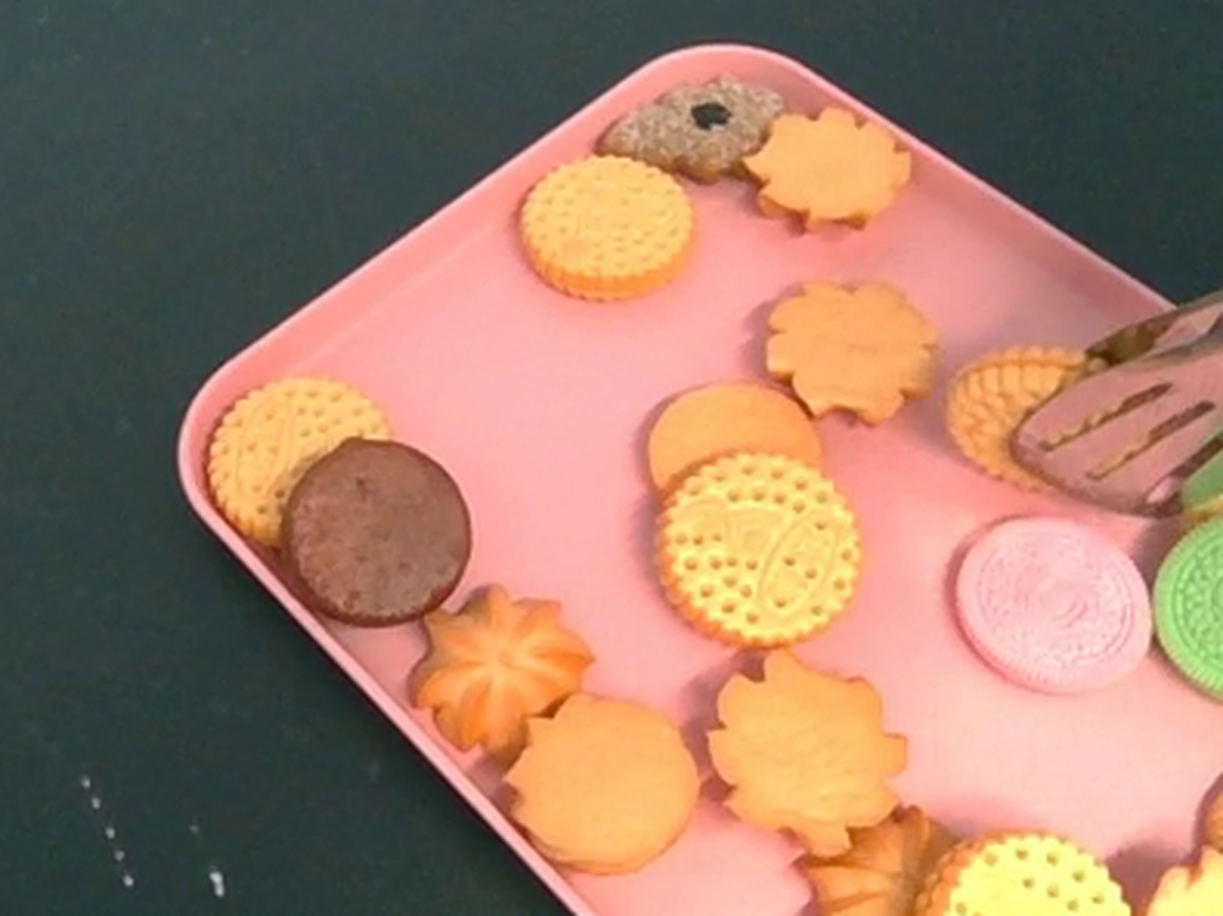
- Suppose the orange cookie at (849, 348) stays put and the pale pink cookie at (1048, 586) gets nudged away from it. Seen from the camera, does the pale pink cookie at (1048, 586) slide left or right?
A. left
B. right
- B
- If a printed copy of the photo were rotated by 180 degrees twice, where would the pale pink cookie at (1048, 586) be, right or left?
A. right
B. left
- A
